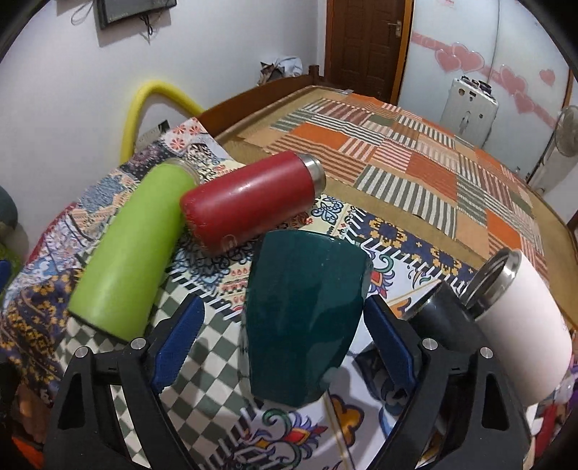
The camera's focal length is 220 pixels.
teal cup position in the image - (x=307, y=317)
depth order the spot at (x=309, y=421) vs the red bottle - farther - the red bottle
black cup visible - yes
